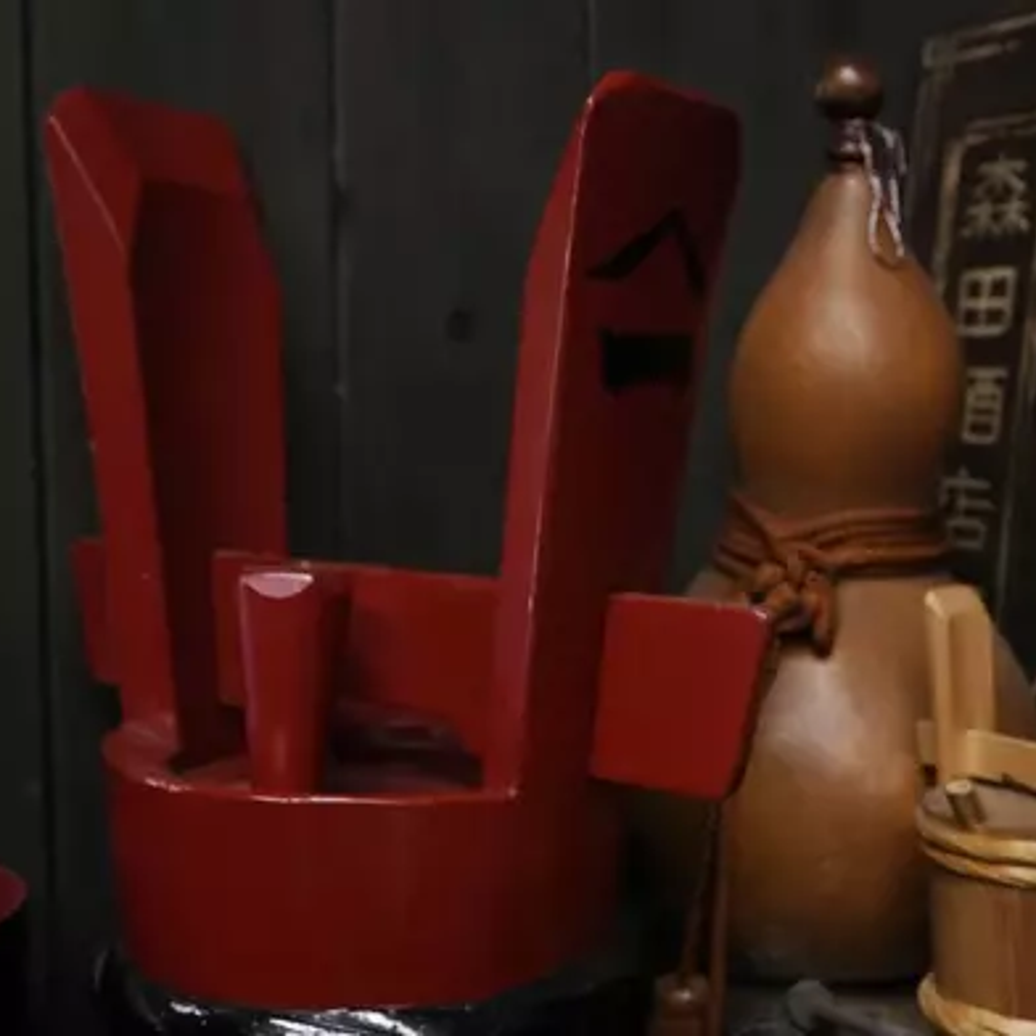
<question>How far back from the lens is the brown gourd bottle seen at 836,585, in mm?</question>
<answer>1055 millimeters.</answer>
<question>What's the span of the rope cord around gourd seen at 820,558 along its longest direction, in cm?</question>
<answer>9.0 centimeters.</answer>
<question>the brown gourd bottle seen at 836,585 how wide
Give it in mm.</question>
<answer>123 millimeters.</answer>
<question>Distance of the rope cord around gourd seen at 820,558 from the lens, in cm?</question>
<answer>104.9 centimeters.</answer>
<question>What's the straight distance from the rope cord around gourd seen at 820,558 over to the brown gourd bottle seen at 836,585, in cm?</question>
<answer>1.3 centimeters.</answer>
